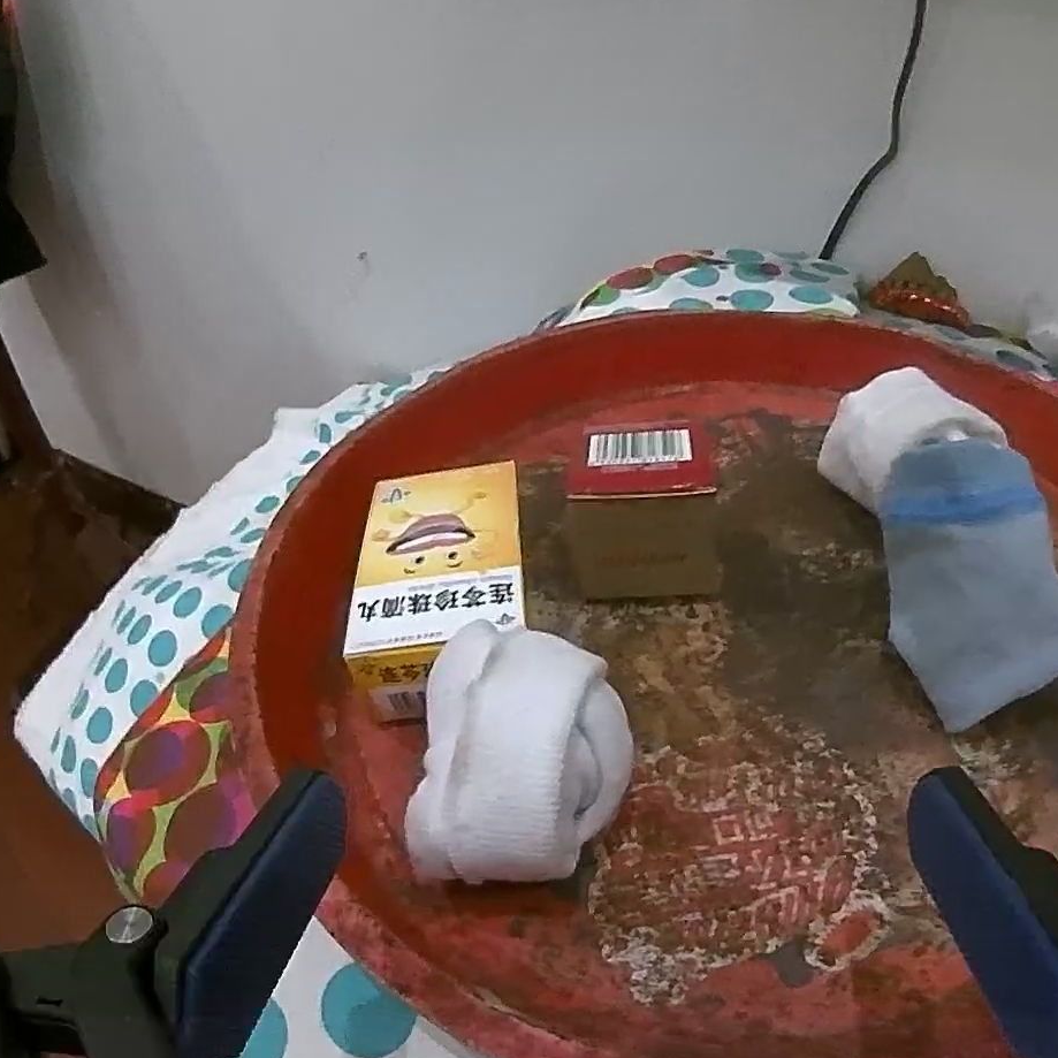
[INFO] the blue sock seen at [984, 615] range from camera: 16.8 centimeters
[INFO] the red-topped brown box seen at [639, 485] - width: 4.3 centimeters
[INFO] depth order the red-topped brown box seen at [639, 485] vs the round red tray - farther: the red-topped brown box
